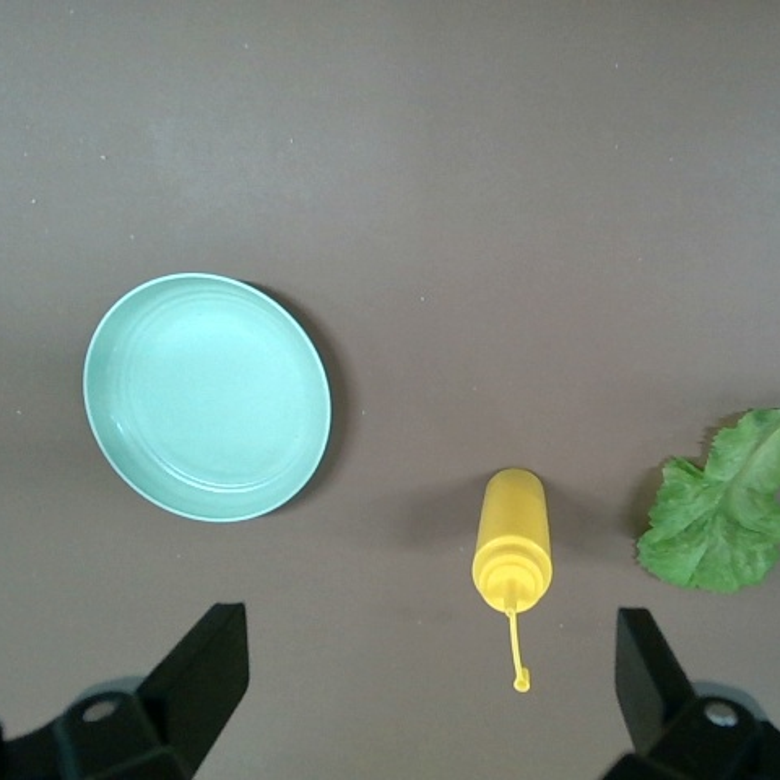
If a function returns true when its first argument is farther from the camera, does `check(the green lettuce leaf at (x=719, y=528), the yellow squeeze bottle at (x=512, y=569))` return true?
Answer:
yes
In a horizontally flipped print of this photo, which half, right or left, should you tell a friend to check for the green lettuce leaf at (x=719, y=528)?
Answer:
left
With a depth crop keeping only points farther than some threshold, which of the yellow squeeze bottle at (x=512, y=569) or the green lettuce leaf at (x=719, y=528) could be kept while the other is removed?
Answer:
the green lettuce leaf
The yellow squeeze bottle at (x=512, y=569) would linger in the frame longest under a pan in which direction, right or left?
Answer:
right
Would a robot be mistaken if it reported that the yellow squeeze bottle at (x=512, y=569) appears left of the green lettuce leaf at (x=719, y=528) in the camera image?
Answer:
no
